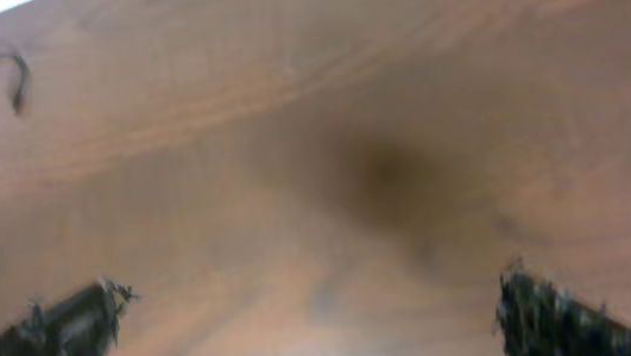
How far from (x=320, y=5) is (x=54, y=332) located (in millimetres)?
451

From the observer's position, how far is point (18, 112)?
18.71 inches

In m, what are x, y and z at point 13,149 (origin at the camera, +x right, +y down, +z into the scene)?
(-0.371, -0.035, 0.452)

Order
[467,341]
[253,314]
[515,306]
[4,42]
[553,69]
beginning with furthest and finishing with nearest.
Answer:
[4,42] → [553,69] → [253,314] → [467,341] → [515,306]

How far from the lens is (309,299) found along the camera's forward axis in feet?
1.07

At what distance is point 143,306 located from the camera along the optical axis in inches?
13.73

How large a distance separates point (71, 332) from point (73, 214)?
386 millimetres

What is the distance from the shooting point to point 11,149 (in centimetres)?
45.3

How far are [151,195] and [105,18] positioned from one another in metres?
0.30

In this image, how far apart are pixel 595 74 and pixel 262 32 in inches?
13.44

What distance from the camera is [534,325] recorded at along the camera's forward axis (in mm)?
81

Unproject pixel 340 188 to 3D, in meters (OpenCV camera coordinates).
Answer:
(0.023, 0.010, 0.360)

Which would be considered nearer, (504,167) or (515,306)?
(515,306)

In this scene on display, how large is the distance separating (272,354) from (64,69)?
449 mm

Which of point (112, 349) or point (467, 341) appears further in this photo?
point (112, 349)

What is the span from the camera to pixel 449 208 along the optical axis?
0.34 metres

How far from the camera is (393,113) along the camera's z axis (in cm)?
38.1

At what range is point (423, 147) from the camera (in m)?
0.36

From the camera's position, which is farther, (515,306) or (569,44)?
(569,44)

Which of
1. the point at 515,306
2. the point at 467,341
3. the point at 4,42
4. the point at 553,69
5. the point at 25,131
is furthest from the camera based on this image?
the point at 4,42

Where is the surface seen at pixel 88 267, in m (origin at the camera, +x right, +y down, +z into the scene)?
(-0.227, 0.089, 0.373)

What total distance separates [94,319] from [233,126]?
33.6 cm

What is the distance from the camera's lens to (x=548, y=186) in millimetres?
329
